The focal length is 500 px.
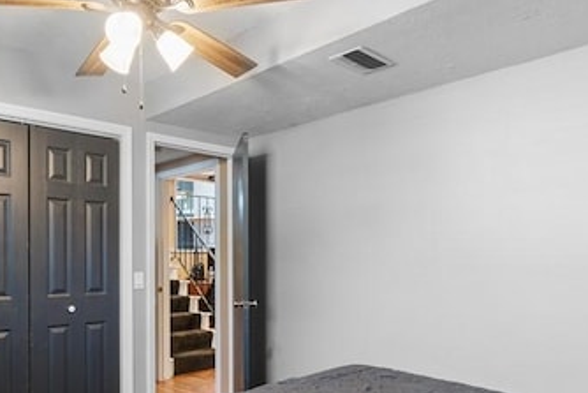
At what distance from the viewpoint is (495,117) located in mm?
2894

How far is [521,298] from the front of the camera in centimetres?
269

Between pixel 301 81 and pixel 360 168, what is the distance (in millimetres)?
786

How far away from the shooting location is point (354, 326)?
3.35 metres

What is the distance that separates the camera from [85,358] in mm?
2955

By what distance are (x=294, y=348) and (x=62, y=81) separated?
241 cm

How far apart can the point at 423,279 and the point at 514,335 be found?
1.89 feet

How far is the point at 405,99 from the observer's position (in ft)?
10.6

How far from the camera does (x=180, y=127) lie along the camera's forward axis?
3685mm

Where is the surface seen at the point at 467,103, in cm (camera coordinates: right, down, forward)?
(93, -49, 300)

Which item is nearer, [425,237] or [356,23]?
[356,23]

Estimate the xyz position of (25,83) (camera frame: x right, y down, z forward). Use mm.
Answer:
(-1590, -658, 2884)

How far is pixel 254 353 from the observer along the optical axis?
3793 millimetres

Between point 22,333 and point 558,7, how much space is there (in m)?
3.06

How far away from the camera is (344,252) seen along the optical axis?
136 inches

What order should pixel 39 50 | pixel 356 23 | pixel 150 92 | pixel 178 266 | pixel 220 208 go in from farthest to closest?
pixel 178 266 > pixel 220 208 > pixel 150 92 > pixel 39 50 > pixel 356 23

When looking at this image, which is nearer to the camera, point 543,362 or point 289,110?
point 543,362

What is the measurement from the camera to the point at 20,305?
8.86ft

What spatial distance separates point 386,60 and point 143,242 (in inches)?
74.3

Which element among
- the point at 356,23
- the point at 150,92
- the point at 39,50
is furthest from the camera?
the point at 150,92

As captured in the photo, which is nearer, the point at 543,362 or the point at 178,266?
the point at 543,362

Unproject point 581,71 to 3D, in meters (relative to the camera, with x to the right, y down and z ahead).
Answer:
(1.32, -0.56, 2.64)

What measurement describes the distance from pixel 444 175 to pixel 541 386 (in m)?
1.22
